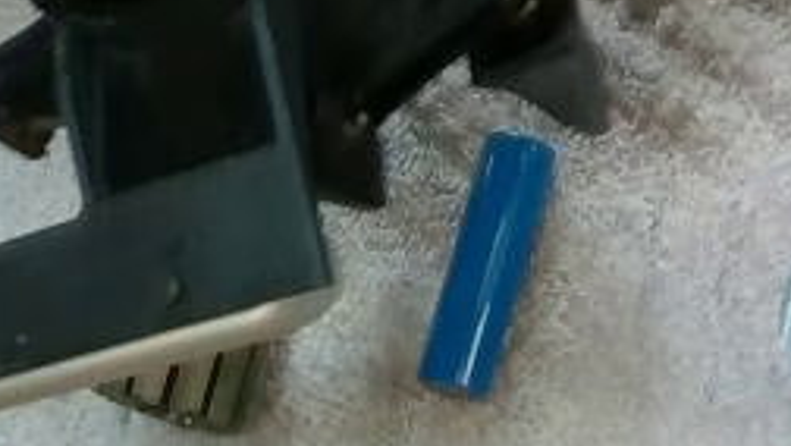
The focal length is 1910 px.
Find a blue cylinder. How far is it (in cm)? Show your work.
Position in the image: (519, 171)
Opposite edges: (453, 395), (526, 138)
Size in pixels = sqrt((526 - 453)**2 + (395 - 138)**2) = 267 px
Real size ~ 6.6 cm
Distance from the camera = focal length * real size / size in pixels = 1910 * 6.6 / 267 = 47.2 cm
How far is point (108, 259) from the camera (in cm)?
34.4
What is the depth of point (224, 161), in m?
0.333
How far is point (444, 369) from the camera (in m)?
0.466
